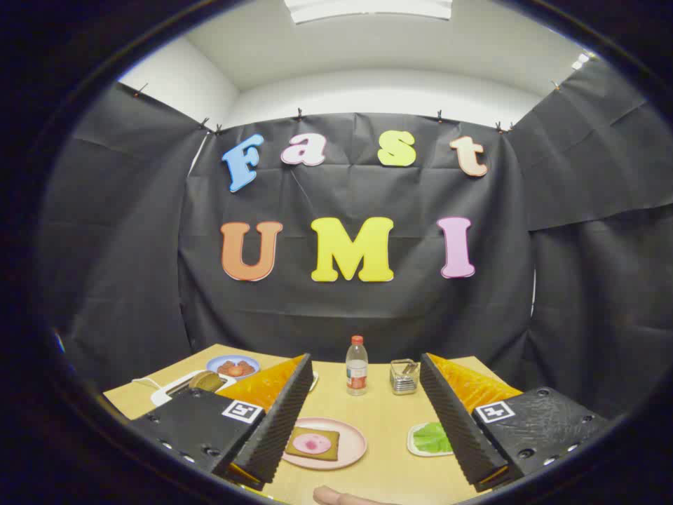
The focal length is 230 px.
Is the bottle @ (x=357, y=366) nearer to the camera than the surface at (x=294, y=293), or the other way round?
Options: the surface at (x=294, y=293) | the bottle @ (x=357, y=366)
the bottle @ (x=357, y=366)
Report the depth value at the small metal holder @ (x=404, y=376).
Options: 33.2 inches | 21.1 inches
21.1 inches
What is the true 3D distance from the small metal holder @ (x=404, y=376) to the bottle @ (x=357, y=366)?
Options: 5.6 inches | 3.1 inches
5.6 inches
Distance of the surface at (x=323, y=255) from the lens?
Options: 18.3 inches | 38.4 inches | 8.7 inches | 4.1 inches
38.4 inches
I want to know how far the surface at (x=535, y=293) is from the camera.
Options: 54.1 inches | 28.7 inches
28.7 inches
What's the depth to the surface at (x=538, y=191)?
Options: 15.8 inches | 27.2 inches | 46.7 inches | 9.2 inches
27.2 inches
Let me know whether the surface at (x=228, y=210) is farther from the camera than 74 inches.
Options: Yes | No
No
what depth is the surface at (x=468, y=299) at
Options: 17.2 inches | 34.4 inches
34.4 inches
